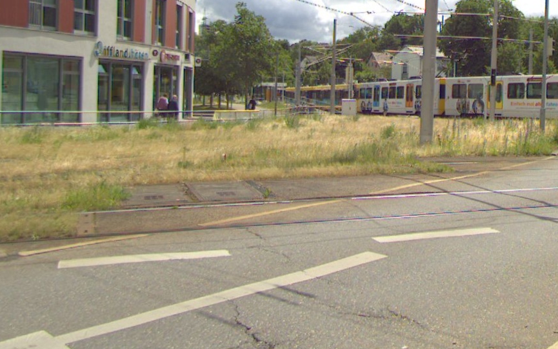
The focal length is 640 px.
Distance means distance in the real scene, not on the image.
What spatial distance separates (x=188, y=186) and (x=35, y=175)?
2655 millimetres

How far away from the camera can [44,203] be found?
28.5 ft

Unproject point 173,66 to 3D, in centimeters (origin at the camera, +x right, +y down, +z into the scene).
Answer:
(-662, -668, 4115)

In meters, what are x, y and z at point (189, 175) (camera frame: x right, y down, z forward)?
(-1.49, -0.01, 11.27)

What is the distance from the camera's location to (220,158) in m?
13.1

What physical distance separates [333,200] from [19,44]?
22687 mm

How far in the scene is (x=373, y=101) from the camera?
64.0 metres

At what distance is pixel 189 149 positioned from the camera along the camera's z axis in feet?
49.4

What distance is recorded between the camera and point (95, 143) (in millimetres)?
16133

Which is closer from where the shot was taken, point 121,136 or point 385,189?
point 385,189

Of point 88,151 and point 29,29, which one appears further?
point 29,29

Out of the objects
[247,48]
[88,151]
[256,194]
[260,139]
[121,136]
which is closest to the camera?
[256,194]

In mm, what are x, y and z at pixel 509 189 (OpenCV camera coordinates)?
(3587, 256, 9580)

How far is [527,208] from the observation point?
7.95 m

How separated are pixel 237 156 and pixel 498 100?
37.6 meters

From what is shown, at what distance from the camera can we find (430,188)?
9866 mm

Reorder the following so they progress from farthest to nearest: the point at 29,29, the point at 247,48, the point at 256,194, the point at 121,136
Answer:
1. the point at 247,48
2. the point at 29,29
3. the point at 121,136
4. the point at 256,194

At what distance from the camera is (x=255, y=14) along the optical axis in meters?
46.2

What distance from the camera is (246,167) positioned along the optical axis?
11.7 metres

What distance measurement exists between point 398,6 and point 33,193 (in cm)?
3456

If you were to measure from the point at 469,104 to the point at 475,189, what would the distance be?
135 feet

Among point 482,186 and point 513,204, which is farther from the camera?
point 482,186

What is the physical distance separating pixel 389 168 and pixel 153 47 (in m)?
26.6
